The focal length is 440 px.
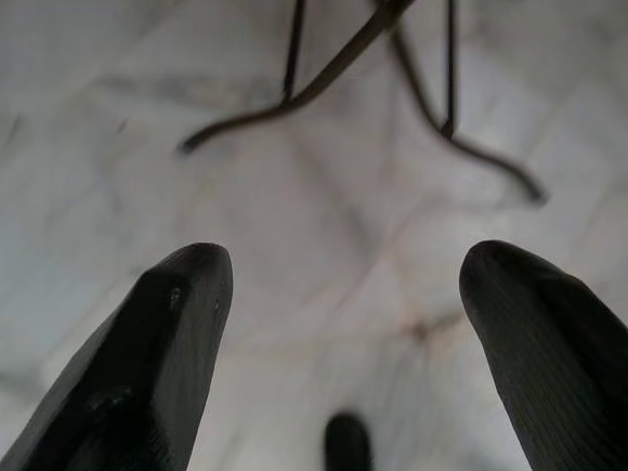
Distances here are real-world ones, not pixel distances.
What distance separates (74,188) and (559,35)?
0.973 metres

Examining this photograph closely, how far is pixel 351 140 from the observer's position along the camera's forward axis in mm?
819

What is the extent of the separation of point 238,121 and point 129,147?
0.207 m

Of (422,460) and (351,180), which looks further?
(351,180)

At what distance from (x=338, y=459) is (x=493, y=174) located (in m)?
0.538

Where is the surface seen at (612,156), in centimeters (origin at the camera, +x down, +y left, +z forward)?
(-14.4, -54.5, 80.0)

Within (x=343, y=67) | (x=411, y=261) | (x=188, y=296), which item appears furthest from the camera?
(x=411, y=261)

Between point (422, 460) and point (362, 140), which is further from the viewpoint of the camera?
point (362, 140)

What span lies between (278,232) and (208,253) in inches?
27.16

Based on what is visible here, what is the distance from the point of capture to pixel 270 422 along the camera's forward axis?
2.173 feet

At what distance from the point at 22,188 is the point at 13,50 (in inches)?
11.14

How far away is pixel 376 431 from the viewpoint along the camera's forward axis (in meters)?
0.658

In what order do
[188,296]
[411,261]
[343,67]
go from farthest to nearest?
[411,261] > [343,67] > [188,296]

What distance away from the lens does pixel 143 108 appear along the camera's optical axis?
83.3 cm

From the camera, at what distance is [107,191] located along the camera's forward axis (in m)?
0.811

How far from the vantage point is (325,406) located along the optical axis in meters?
0.667

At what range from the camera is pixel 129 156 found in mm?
819

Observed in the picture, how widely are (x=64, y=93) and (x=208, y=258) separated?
92.3cm

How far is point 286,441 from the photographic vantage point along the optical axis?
0.656 metres

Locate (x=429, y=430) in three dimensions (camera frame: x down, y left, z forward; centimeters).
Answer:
(28.8, -17.1, 65.8)

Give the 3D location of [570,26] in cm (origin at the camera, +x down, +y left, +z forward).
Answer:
(-41.4, -50.7, 86.4)

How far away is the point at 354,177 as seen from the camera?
0.802 meters
